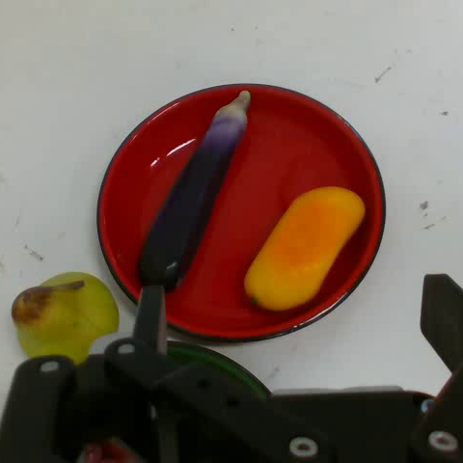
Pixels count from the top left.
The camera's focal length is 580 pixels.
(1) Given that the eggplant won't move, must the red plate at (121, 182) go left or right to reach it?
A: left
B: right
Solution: B
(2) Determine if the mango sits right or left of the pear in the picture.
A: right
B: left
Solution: A
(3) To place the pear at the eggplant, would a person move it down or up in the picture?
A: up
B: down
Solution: A
